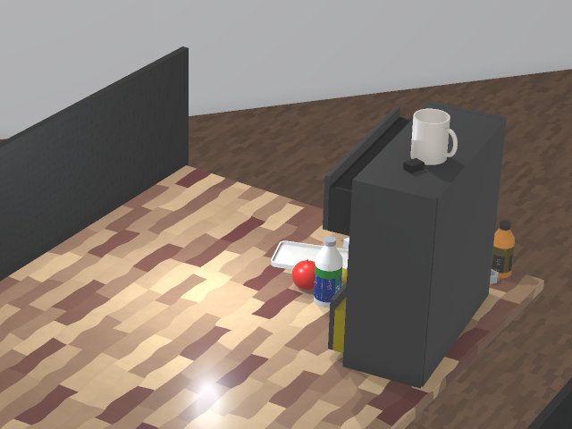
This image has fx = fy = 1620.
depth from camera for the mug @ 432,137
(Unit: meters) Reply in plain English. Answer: Its depth is about 3.62 m.
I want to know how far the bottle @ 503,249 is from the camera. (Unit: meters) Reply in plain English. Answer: It's about 4.15 m away.
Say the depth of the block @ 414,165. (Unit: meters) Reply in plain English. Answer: 3.60 m or so.
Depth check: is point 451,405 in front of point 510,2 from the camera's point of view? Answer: yep
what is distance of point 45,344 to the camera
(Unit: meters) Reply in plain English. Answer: It's 3.86 m away.
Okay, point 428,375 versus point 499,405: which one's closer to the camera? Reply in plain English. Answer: Point 428,375 is nearer.
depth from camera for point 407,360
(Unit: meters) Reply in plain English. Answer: Approximately 3.72 m.
